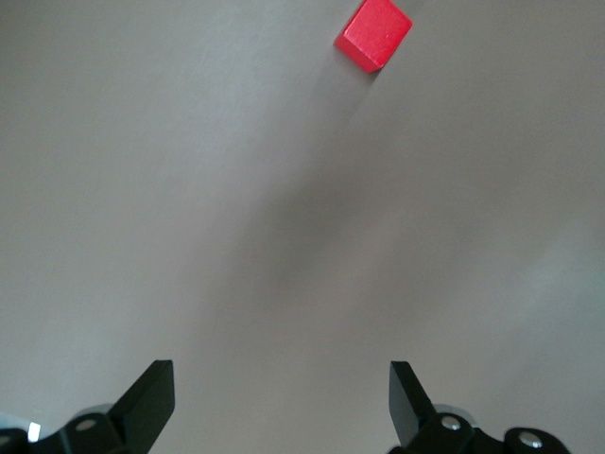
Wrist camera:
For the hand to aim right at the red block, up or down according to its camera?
up

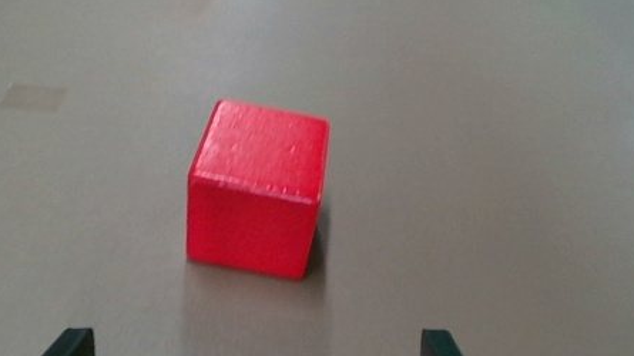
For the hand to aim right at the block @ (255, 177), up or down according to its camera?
up

